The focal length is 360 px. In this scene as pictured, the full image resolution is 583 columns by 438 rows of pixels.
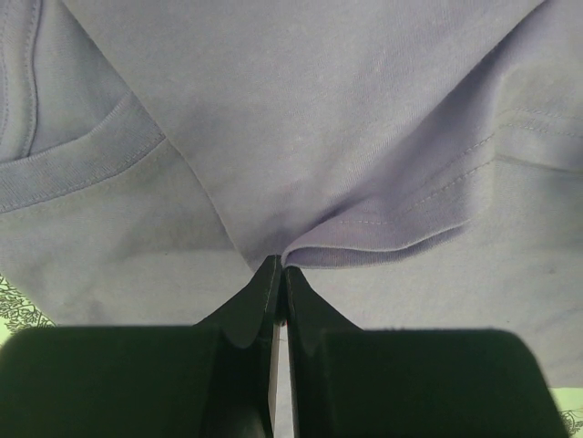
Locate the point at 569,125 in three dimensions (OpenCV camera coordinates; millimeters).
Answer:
(107, -36, 132)

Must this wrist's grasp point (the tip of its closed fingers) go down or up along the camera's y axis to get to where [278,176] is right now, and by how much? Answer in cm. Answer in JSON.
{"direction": "up", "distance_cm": 3.6}

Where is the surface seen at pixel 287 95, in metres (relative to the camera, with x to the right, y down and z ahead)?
(0.001, -0.045, 0.127)

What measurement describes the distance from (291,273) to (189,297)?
81 millimetres

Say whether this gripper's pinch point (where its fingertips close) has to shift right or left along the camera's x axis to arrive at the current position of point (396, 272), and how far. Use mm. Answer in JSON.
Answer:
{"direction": "right", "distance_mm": 57}

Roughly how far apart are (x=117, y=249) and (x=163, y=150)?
0.184 ft

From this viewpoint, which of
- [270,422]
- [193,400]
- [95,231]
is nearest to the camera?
[193,400]

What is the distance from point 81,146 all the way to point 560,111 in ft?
0.579

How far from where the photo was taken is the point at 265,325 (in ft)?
0.261

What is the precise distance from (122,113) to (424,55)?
0.105 m

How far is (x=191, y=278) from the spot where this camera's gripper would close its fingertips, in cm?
5.1

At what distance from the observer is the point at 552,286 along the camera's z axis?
18.6 cm

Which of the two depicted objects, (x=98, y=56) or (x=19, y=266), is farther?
(x=19, y=266)

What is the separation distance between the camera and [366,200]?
0.145 meters

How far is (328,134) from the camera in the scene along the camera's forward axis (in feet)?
0.441

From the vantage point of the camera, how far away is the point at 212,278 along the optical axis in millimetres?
174

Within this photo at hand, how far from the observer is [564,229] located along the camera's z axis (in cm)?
16.6

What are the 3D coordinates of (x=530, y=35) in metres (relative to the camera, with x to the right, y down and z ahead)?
(0.078, -0.060, 0.112)

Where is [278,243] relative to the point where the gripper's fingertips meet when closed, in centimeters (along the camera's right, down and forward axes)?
(-0.1, -0.9, 0.5)

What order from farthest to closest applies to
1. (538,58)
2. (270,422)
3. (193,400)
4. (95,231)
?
1. (95,231)
2. (538,58)
3. (270,422)
4. (193,400)

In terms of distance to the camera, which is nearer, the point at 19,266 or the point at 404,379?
the point at 404,379

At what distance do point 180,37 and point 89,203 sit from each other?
0.079m

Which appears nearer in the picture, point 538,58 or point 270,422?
point 270,422

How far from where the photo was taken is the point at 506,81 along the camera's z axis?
0.390 feet

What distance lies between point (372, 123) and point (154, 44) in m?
0.078

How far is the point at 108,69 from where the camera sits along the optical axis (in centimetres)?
11.7

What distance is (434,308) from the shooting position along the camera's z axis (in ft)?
0.629
